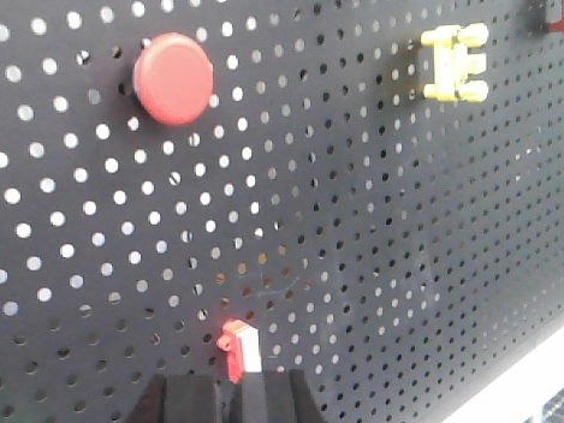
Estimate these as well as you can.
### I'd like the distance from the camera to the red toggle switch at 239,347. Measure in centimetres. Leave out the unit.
32.9

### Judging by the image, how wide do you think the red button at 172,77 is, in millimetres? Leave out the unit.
37

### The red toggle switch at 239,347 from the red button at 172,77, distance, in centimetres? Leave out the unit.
14.9

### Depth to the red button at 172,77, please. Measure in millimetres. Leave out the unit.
258

